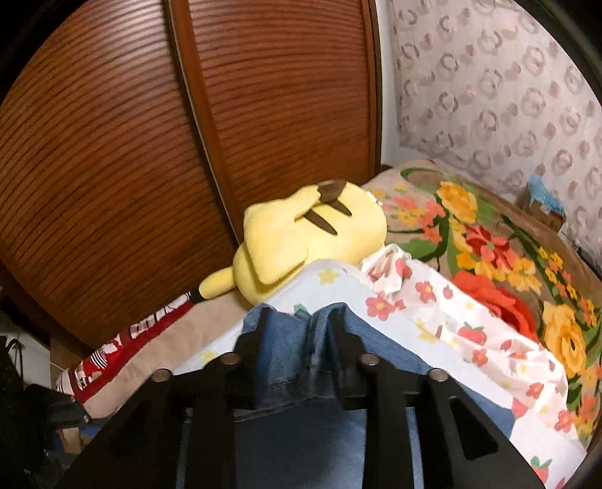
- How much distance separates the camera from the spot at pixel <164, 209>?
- 24.7 in
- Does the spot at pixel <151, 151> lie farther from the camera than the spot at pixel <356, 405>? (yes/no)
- Yes
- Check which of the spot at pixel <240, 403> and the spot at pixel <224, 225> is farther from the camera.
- The spot at pixel <224, 225>
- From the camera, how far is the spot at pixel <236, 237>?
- 33.7 in
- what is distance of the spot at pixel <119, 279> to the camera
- 23.6 in
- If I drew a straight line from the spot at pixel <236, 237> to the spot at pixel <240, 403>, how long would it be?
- 32.5 in
